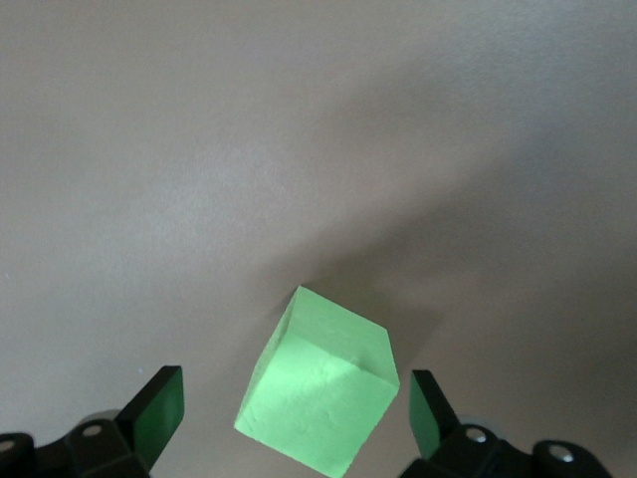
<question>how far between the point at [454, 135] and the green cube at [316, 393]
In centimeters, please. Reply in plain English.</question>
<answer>Somewhere around 15.1 cm.</answer>
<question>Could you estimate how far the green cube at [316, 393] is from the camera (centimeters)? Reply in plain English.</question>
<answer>Roughly 17.9 cm.</answer>
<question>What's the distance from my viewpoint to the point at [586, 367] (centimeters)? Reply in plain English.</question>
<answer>I'd estimate 23.3 cm.</answer>
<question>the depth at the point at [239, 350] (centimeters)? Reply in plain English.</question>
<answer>Approximately 24.4 cm.</answer>
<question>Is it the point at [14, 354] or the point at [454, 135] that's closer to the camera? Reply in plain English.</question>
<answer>The point at [454, 135], I think.</answer>
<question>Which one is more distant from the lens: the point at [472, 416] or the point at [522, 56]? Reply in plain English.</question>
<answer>Probably the point at [472, 416].</answer>
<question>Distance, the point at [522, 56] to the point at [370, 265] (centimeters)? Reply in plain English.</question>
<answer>It comes to 13.6 cm.</answer>
